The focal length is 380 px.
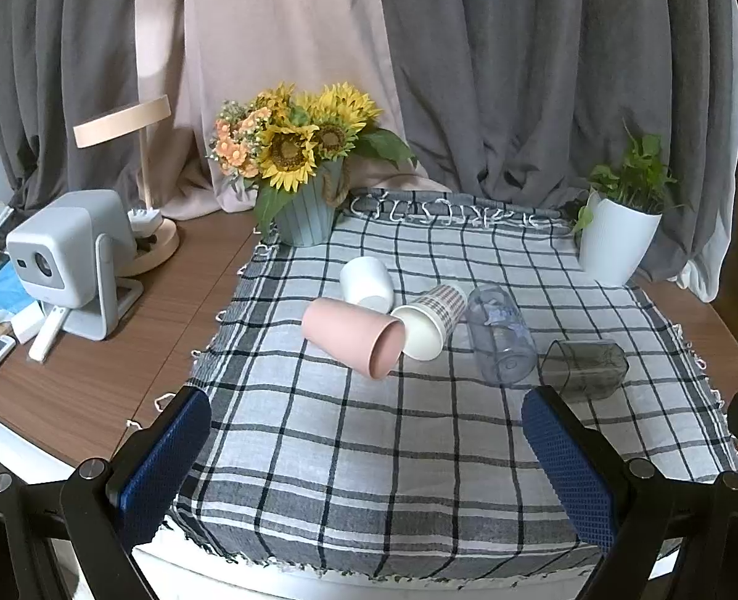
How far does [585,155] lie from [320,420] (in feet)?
2.236

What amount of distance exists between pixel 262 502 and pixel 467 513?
18.4cm

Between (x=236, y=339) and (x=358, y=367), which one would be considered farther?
(x=236, y=339)

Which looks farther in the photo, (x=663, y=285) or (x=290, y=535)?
(x=663, y=285)

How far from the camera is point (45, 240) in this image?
330 mm

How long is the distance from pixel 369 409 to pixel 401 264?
0.280m

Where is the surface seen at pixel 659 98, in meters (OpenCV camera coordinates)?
(0.503, -0.337, 0.438)

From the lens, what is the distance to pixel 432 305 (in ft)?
1.393

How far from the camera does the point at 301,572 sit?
30.6cm

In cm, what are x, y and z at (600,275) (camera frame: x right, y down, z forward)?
(40.4, -3.7, 57.3)

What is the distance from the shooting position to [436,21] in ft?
1.580

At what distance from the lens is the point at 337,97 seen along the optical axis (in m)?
0.530

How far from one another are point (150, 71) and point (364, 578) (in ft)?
2.844

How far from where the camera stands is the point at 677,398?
37.1 centimetres

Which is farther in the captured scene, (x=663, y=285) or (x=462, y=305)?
(x=663, y=285)

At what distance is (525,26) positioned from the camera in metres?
0.489

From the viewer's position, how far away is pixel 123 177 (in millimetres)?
741
